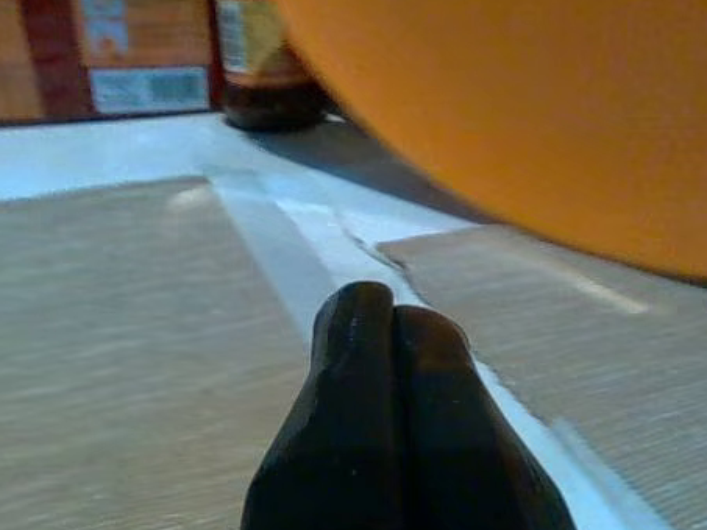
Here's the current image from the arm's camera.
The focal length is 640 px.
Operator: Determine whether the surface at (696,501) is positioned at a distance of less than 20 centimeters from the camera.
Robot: yes
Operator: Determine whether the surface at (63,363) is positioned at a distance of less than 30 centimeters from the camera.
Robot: yes
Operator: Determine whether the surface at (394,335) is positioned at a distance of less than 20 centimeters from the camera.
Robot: yes
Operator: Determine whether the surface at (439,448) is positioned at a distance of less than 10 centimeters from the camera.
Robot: yes
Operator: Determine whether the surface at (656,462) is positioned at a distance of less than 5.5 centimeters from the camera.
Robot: no
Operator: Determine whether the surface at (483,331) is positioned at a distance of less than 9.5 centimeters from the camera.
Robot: no
